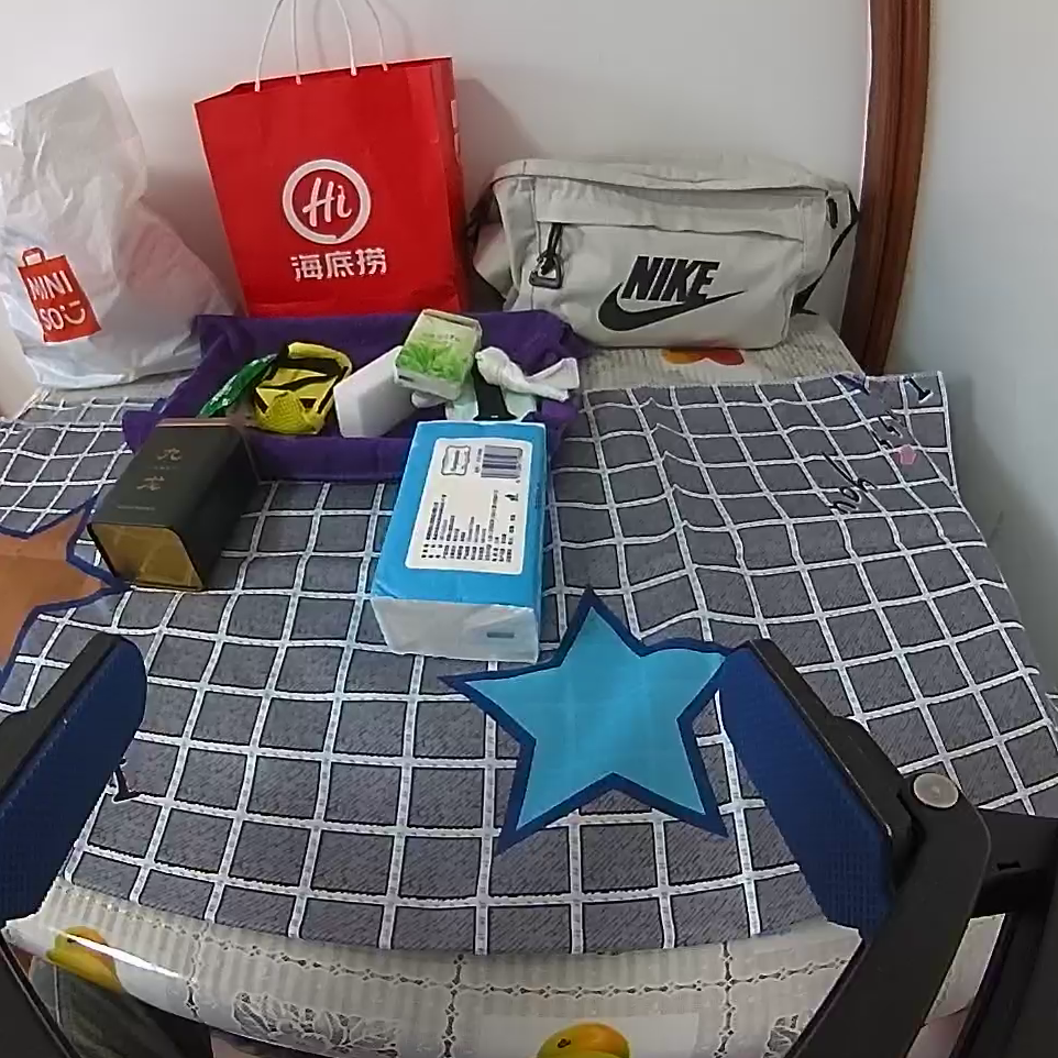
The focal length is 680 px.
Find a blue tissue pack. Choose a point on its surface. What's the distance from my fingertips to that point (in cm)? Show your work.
Where the fingertips would meet: at (440, 633), depth ≈ 12.9 cm
Blue tissue pack: at (460, 563), depth ≈ 36.7 cm
Forward = object depth - fingertip depth = 36.7 - 12.9 = 23.8 cm
Right of the fingertips ≈ 1.3 cm
Down from the fingertips ≈ 2.8 cm
Total distance = √(forward² + right² + down²) = √(23.8² + 1.3² + 2.8²) = 24.0 cm
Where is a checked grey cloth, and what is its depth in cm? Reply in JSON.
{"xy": [307, 782], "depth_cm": 32.4}
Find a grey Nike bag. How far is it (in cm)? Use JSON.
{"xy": [649, 255], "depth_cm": 58.7}
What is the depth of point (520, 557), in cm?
36.8
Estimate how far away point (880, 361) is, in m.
0.71
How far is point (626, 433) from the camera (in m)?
0.53
